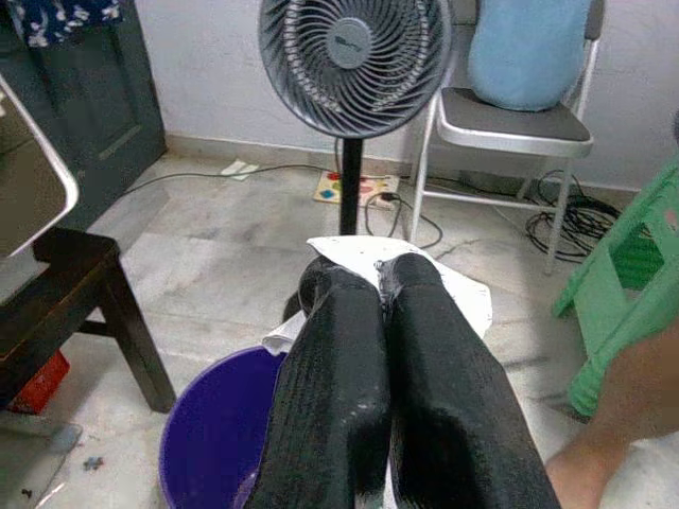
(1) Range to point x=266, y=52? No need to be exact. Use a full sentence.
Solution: The estimated depth of point x=266, y=52 from the camera is 0.59 metres.
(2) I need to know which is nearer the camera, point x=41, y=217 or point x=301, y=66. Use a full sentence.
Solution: Between point x=41, y=217 and point x=301, y=66, the one closer to the camera is point x=41, y=217.
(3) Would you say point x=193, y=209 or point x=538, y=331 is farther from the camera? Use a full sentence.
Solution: Comparing point x=538, y=331 and point x=193, y=209, the more distant object is point x=193, y=209.
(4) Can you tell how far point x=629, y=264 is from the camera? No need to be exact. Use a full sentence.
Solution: Point x=629, y=264 is at a depth of 0.94 metres.
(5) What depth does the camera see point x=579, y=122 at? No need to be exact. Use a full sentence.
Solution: Along the camera's viewing axis, point x=579, y=122 is 1.09 metres out.
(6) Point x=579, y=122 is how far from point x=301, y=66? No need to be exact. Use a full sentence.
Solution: Taking depth into account, point x=301, y=66 and point x=579, y=122 are 0.83 metres apart.
